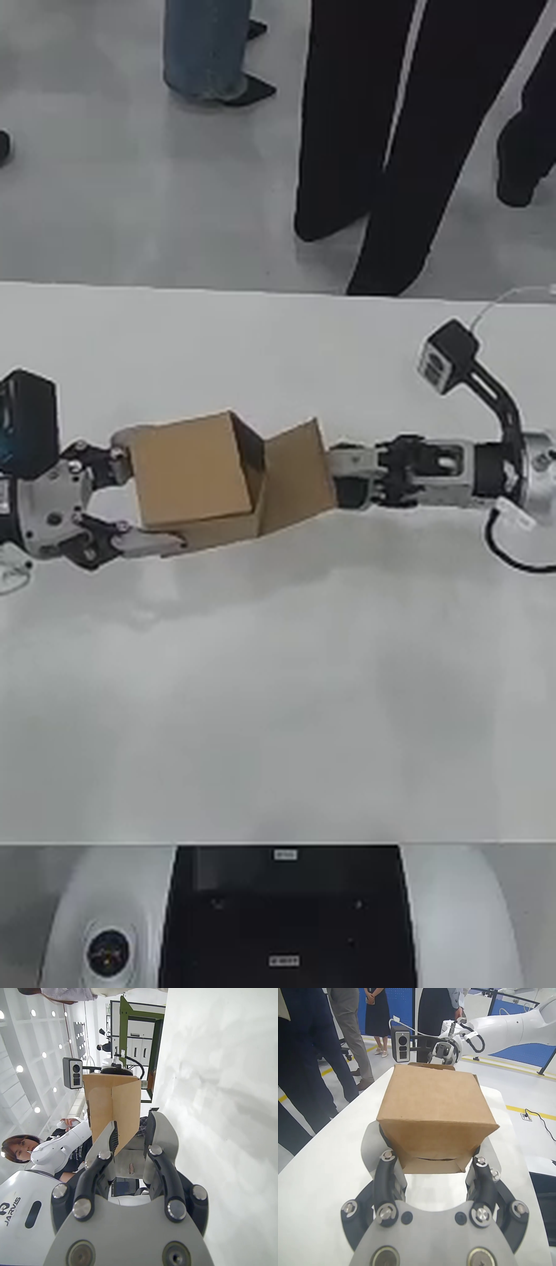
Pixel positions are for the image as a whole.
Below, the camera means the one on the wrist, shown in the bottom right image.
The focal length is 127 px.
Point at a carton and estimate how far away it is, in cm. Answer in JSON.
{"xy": [435, 1106], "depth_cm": 8.5}
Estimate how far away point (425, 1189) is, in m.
0.276
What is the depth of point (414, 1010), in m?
2.323
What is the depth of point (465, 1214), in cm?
5.9
